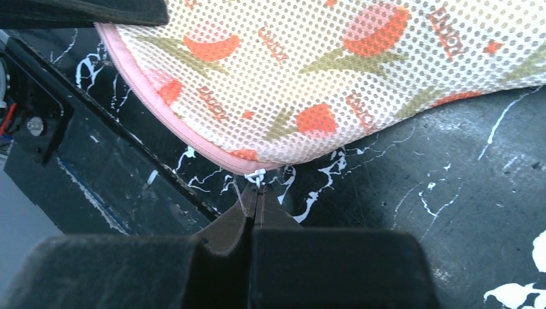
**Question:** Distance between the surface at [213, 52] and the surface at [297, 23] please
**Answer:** Close to 4.6 cm.

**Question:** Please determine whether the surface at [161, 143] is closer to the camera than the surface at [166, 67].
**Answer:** no

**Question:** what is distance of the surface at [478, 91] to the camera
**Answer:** The depth is 13.6 cm.

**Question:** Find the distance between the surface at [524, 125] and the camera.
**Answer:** Depth: 14.4 cm.

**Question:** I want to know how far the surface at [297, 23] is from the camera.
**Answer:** Around 14.1 cm.

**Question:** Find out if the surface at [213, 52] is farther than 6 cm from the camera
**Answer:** yes

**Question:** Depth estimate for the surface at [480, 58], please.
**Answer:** Estimated at 12.3 cm.

